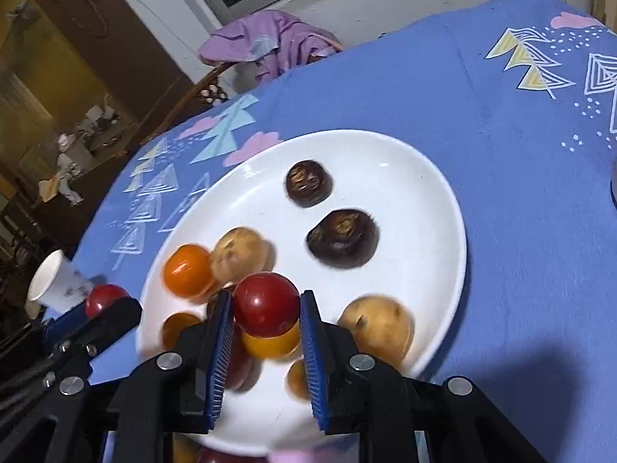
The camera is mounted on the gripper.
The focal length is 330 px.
(1) Camera distance of the plate in millimetres? Leave out the unit.
Solution: 239
(2) The dark wrinkled fruit at 343,240 width in millimetres? Leave out the unit.
Solution: 44
(3) Depth reading at the orange fruit at 186,273 in millimetres? Leave out the unit.
Solution: 247
(4) the depth at the dark wrinkled fruit at 343,240 in millimetres? Leave out the unit.
Solution: 208
